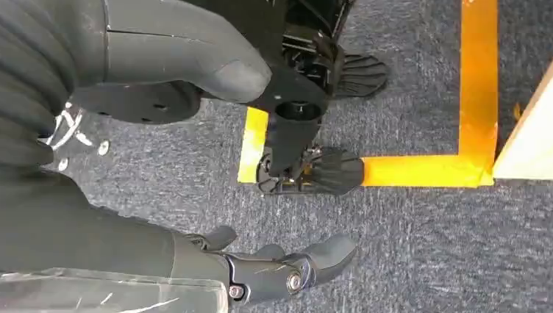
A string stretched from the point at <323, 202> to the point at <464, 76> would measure 38 centimeters.
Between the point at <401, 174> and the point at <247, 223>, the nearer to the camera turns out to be the point at <401, 174>.
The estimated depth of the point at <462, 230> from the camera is 56 centimeters.
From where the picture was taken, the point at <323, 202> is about 68 centimeters away.
